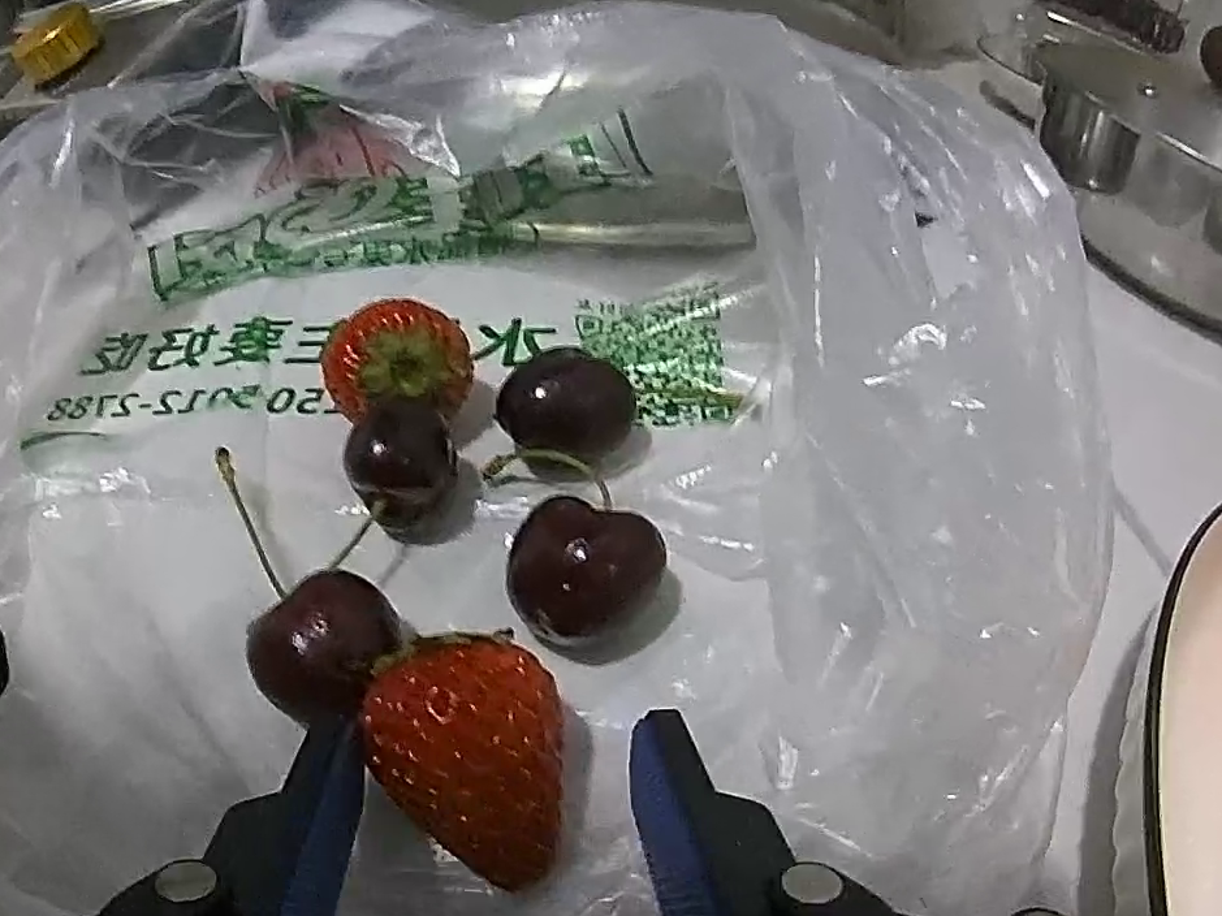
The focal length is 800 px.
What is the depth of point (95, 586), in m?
0.170
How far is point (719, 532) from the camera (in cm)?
16.4
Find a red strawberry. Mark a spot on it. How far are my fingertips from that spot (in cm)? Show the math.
Where the fingertips would meet: pixel (501, 743), depth: about 12.9 cm
Red strawberry: pixel (466, 717), depth: about 11.3 cm
Ahead = object depth - fingertip depth = 11.3 - 12.9 = -1.6 cm
Right of the fingertips: about -0.5 cm
Down from the fingertips: about -0.9 cm
Straight-line distance = sqrt(ahead^2 + right^2 + down^2) = sqrt((-1.6)^2 + (-0.5)^2 + (-0.9)^2) = 1.9 cm
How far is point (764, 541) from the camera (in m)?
0.160
